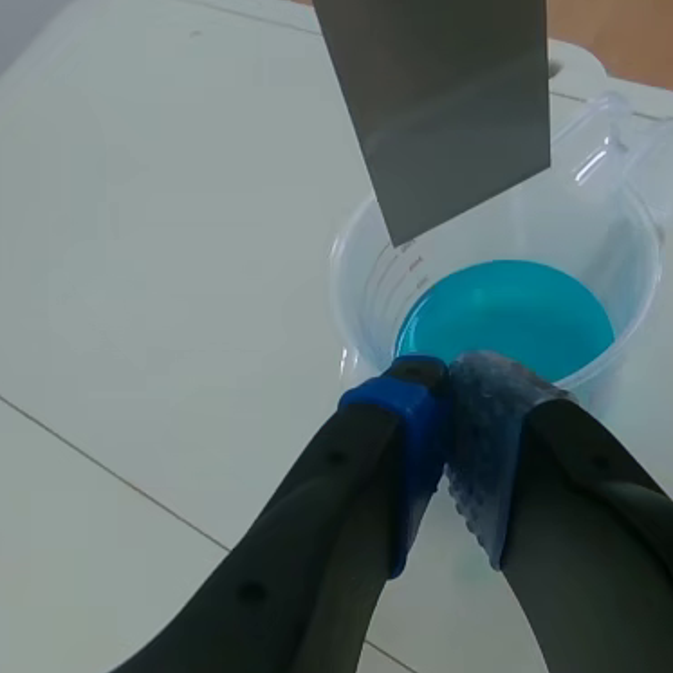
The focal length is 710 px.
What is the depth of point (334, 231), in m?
0.33
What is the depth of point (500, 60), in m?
0.15
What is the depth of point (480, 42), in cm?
14.3
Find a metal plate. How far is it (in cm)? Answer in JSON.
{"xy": [432, 60], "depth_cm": 14.3}
